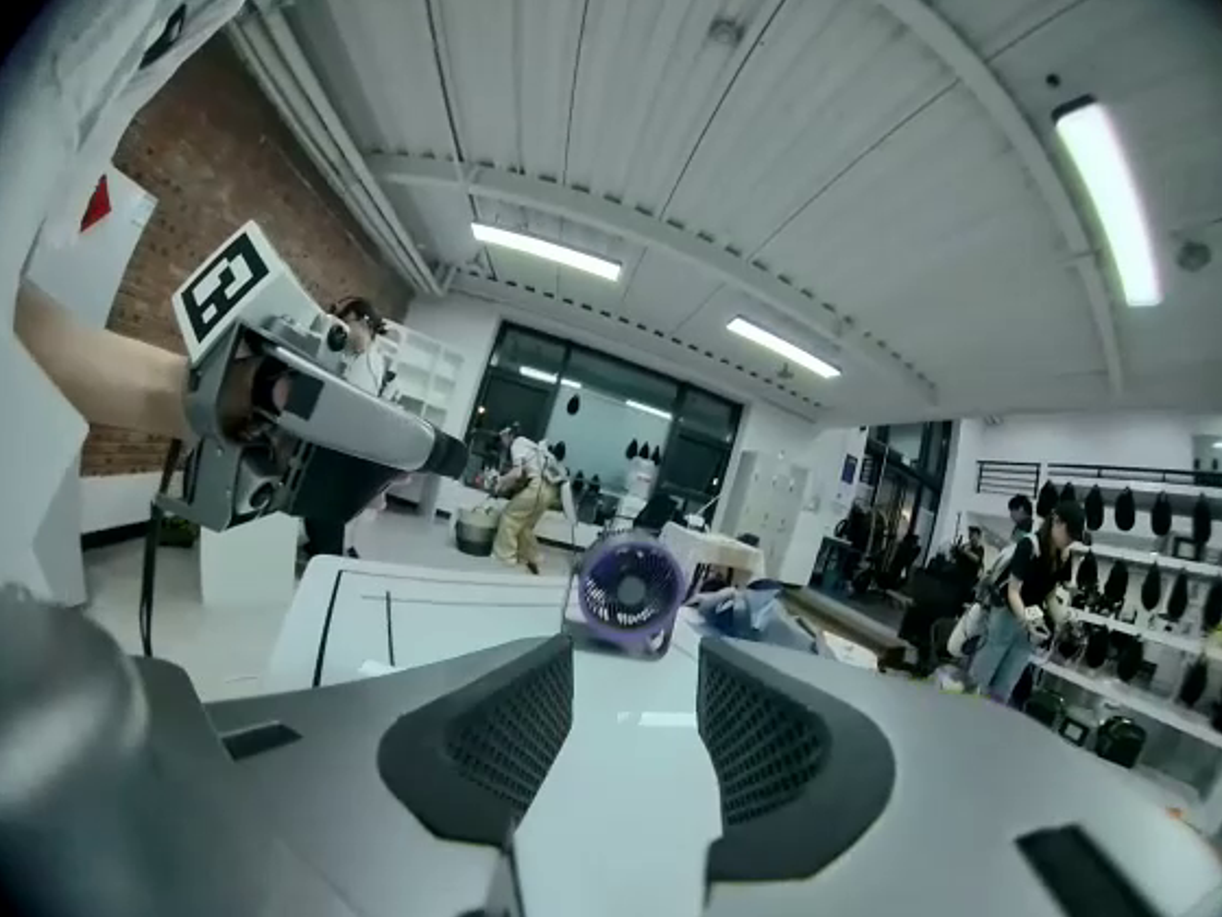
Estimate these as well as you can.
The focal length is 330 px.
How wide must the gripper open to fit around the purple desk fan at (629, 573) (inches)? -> 5.9
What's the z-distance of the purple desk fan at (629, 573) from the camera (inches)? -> 17.5
